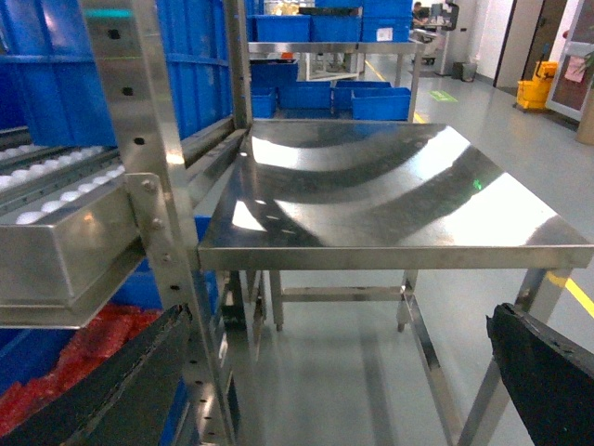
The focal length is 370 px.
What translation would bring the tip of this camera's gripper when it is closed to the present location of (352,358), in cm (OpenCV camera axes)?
(16.4, 42.7, 121.3)

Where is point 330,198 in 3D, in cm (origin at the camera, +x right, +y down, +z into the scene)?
(4.7, -5.5, 63.8)

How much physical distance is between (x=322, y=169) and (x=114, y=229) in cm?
45.2

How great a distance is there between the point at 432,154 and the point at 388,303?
34.32 inches

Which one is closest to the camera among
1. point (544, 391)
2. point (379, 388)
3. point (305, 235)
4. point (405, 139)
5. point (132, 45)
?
point (544, 391)

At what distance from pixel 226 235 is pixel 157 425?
17.93 inches

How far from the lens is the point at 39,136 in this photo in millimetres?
755

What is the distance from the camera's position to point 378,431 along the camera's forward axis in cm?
107.8

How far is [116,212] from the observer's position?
38.8cm

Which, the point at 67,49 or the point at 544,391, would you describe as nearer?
the point at 544,391

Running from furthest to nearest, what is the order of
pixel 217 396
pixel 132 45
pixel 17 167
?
1. pixel 17 167
2. pixel 217 396
3. pixel 132 45

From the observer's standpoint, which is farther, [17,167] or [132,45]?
[17,167]

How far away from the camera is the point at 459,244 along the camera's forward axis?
0.506 m

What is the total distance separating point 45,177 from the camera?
59.1cm

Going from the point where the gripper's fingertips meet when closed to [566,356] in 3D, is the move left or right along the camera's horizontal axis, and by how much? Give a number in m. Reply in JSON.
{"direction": "right", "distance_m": 0.046}

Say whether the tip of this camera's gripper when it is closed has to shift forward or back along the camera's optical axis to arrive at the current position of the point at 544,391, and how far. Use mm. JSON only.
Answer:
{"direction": "back", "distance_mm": 21}

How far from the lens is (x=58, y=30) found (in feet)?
2.199

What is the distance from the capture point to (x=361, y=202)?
62.6 centimetres

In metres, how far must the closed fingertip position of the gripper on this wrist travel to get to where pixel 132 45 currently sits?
0.348

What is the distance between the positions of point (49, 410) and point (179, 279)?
0.434 m

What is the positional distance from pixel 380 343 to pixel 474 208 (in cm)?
89.1

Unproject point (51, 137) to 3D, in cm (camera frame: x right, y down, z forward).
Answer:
(-51.1, -19.1, 75.4)

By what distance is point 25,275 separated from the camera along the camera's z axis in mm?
306

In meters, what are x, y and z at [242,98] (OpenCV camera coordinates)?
(-0.159, -0.350, 0.981)

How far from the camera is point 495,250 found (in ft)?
1.646

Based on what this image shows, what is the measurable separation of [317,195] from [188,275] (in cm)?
27.1

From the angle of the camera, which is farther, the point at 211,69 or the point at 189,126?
the point at 211,69
